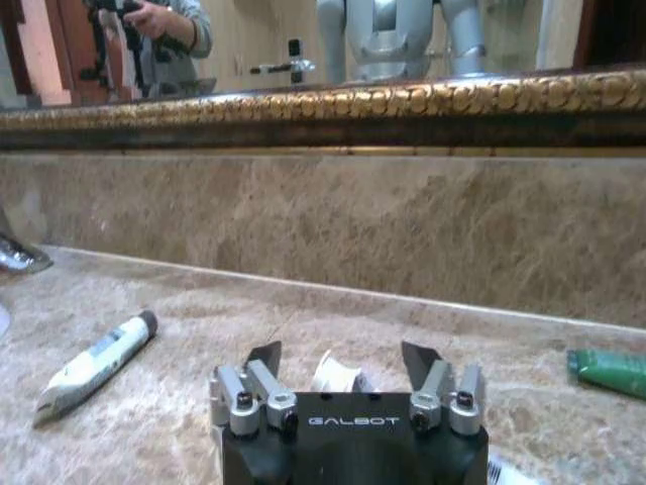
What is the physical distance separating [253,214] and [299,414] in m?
0.322

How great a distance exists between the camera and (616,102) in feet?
0.896

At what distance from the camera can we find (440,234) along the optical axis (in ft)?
1.171

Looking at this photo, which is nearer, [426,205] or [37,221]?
[426,205]

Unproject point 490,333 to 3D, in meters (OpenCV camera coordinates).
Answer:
(0.162, 0.063, 0.323)

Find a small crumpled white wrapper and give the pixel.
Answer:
[336, 373]

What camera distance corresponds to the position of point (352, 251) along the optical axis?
394 millimetres

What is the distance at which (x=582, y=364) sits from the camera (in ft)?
0.869

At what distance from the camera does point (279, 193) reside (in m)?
0.409

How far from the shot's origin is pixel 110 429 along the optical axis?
0.809 feet

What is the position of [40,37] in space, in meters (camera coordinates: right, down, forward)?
(-1.681, -0.929, 1.942)

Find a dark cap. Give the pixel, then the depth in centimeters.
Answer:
(149, 322), 33.6 centimeters

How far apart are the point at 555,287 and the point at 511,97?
0.499 feet

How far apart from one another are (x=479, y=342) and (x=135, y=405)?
0.307 metres

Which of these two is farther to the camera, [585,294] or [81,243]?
[81,243]

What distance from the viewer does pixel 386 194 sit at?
36.6 cm

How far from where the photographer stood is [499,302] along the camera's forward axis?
1.159ft

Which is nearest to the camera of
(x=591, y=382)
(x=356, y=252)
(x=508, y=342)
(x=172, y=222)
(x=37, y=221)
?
(x=591, y=382)

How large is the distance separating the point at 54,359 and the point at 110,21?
1.425m
